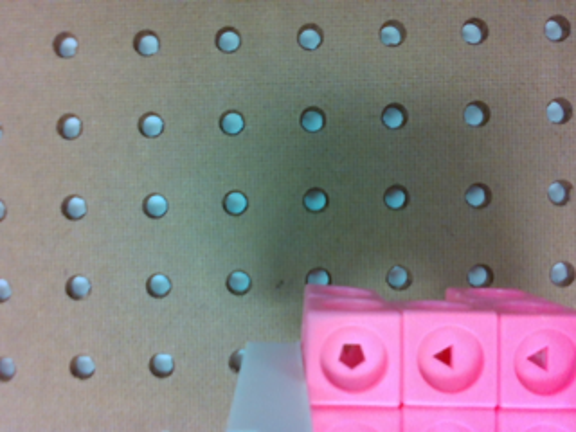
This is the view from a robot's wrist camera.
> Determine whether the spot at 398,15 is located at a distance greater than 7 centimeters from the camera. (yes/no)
Yes.
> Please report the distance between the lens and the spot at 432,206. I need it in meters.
The camera is 0.172 meters from the spot at 432,206.
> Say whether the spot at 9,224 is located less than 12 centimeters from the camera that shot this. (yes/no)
No.
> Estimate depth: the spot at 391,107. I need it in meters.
0.173 meters.
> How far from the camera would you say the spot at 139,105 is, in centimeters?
Around 17.2 centimeters.
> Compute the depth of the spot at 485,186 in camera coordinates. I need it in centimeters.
Around 17.3 centimeters.
